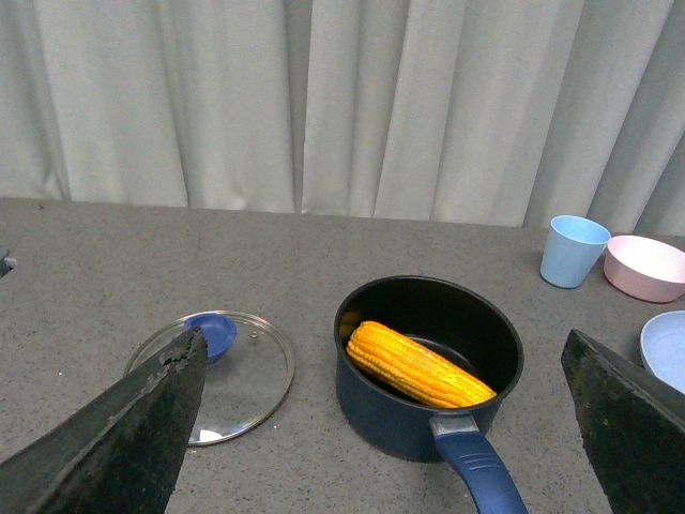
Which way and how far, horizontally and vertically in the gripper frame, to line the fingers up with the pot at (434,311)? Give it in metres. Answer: right by 0.090; down by 0.208
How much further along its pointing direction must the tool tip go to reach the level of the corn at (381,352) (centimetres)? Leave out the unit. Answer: 22.0
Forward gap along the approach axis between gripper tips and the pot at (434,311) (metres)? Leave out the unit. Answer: 0.296
